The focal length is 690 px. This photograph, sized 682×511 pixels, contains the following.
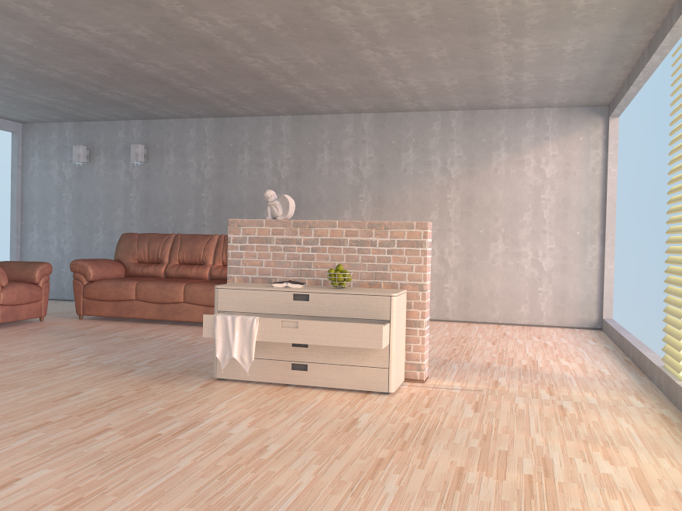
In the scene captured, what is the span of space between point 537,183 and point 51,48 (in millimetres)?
5199

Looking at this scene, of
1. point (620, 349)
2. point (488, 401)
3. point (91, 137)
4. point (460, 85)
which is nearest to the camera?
point (488, 401)

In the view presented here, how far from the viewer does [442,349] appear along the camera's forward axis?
5.97 metres

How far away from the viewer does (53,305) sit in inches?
346

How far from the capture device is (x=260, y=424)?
339cm

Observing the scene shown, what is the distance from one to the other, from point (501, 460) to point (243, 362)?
1739 millimetres

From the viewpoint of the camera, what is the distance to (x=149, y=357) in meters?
5.18

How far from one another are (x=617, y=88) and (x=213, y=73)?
3.92 m

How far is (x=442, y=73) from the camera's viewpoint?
6.32 metres

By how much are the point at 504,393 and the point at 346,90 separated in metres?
3.93

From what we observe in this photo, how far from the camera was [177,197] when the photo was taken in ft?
29.4

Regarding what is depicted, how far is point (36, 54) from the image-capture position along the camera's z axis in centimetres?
587

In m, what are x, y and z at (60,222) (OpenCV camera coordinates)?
(-3.88, -0.46, 9.41)

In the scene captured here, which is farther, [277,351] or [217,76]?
[217,76]

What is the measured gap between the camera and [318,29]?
16.5ft

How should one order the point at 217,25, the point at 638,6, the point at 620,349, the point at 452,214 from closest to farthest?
the point at 638,6 < the point at 217,25 < the point at 620,349 < the point at 452,214

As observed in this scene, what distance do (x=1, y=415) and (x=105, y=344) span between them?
236cm

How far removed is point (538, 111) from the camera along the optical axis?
308 inches

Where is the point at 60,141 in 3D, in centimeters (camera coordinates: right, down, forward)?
(-389, -158, 940)

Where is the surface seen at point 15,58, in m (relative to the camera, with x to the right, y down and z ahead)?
(-2.88, -1.75, 6.01)

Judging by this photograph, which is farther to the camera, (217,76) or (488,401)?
(217,76)

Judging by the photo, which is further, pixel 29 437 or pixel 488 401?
pixel 488 401

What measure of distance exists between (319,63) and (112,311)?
344 cm
